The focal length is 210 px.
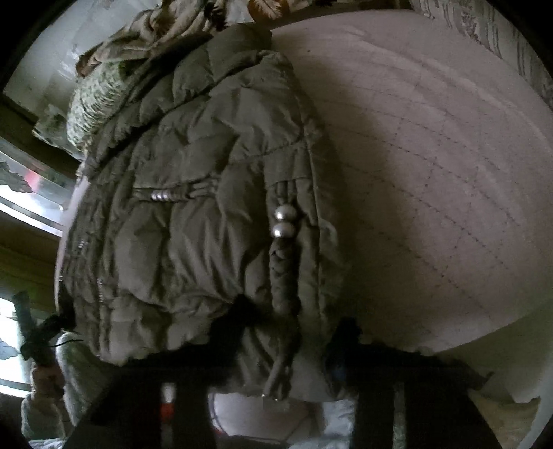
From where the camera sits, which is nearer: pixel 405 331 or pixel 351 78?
pixel 405 331

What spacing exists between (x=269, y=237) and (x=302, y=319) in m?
0.047

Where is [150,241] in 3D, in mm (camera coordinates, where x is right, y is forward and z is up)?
(-99, 141, 2)

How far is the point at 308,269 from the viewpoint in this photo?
96 millimetres

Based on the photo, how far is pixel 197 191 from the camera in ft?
0.453

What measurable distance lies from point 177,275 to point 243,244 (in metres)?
0.059

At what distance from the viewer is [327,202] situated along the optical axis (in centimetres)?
10.2

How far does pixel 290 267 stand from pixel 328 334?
1.41 inches

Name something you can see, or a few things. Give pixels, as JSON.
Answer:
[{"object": "jacket", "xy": [194, 214]}, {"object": "bare bedspread", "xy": [432, 166]}]

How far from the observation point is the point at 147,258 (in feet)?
0.446

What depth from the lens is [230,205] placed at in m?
0.118

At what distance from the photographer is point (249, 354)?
0.318 feet

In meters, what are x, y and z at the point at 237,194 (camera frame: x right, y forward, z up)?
(-0.025, 0.119, 0.028)

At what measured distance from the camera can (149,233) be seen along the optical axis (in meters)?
0.144

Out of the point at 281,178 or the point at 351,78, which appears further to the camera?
the point at 351,78

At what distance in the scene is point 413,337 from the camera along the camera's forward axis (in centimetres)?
10.3

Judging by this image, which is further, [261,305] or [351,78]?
[351,78]
